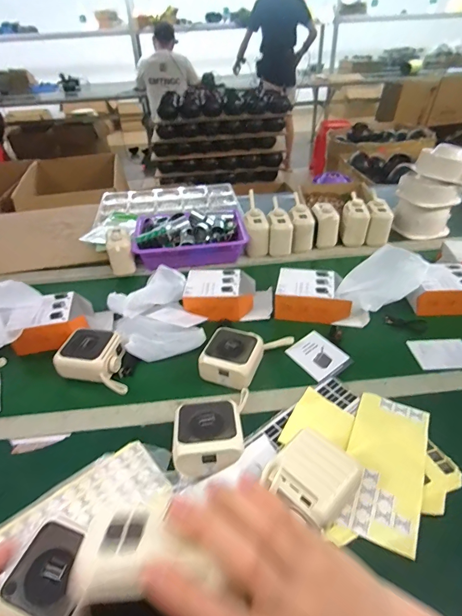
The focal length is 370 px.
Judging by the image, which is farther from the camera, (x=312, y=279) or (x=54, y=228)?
(x=54, y=228)

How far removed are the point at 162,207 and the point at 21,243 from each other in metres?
0.425

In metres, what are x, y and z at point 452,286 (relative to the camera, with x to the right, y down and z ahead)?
(0.428, -0.041, 0.714)

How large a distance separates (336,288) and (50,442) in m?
0.562

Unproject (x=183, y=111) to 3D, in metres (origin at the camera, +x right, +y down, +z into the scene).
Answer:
(-0.299, -1.226, 2.290)

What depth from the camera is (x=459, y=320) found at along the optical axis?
30.45 inches

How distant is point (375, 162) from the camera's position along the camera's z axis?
171.7 cm

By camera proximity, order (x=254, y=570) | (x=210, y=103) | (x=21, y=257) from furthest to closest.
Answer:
(x=210, y=103)
(x=21, y=257)
(x=254, y=570)

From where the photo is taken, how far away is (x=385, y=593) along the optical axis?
0.672ft

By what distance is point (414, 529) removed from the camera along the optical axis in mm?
420

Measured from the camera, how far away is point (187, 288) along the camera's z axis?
2.390 feet

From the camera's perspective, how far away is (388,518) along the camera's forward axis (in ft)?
1.418

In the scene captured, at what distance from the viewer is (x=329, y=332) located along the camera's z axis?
2.336ft

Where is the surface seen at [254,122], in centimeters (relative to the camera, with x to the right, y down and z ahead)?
(15.1, -117.2, 232.6)

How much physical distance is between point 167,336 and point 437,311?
533 mm

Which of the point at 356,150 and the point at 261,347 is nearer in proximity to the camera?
the point at 261,347

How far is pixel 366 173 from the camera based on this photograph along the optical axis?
1699mm

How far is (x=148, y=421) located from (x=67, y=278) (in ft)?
1.654

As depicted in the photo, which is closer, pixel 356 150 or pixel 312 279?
pixel 312 279

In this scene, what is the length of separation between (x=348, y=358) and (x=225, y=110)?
2164mm

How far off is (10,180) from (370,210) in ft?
5.854

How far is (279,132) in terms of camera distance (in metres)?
2.425

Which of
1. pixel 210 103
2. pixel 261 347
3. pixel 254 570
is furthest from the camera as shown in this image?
pixel 210 103
